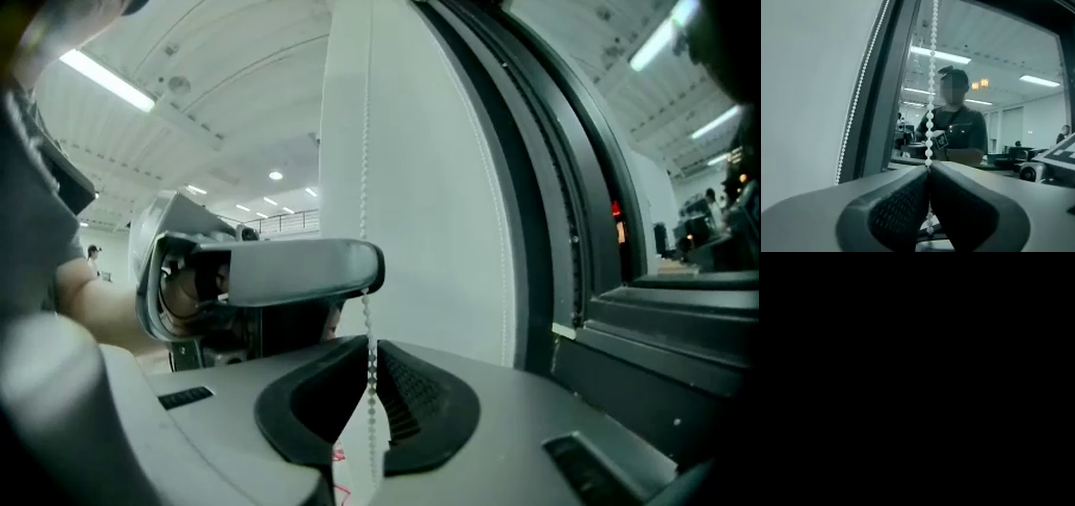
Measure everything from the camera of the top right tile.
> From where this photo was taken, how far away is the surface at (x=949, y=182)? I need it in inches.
3.6 inches
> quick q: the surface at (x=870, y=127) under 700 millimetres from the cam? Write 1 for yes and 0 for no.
1
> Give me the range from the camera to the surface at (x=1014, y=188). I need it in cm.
7.1 centimetres
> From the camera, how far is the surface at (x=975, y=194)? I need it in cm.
7.4 centimetres
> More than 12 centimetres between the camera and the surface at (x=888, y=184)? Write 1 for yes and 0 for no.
0
